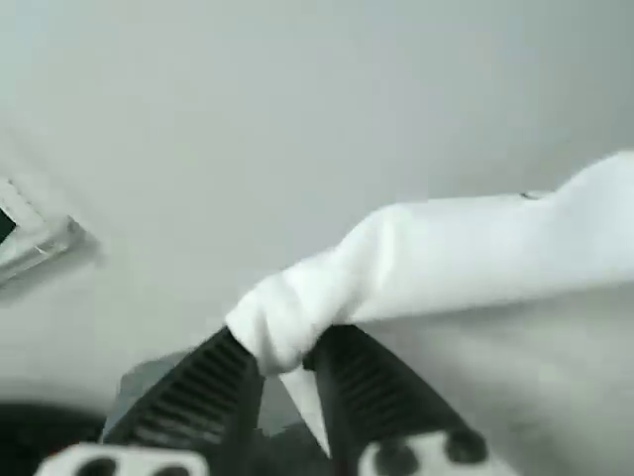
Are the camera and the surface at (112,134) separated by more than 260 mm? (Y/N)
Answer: Y
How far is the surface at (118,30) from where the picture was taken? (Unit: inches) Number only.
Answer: 18.2
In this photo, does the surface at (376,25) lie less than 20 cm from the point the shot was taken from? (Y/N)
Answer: N
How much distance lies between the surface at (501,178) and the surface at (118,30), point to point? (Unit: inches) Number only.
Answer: 18.9
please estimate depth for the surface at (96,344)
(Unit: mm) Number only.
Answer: 684
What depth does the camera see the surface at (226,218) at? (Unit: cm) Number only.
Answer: 58.4
